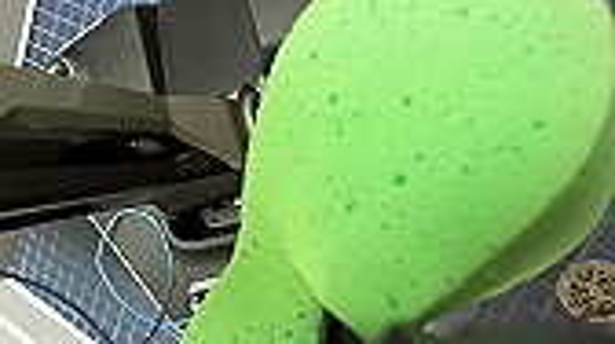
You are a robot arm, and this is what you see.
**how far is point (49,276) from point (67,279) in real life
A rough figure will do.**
8 cm

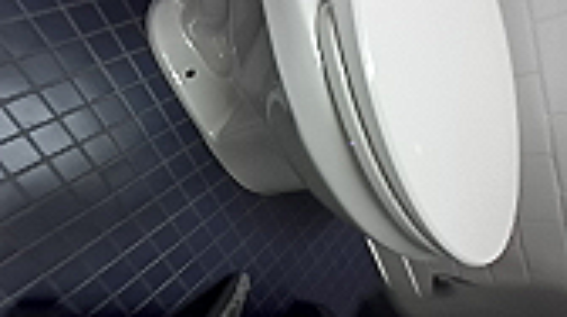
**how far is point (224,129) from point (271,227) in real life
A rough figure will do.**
28 cm

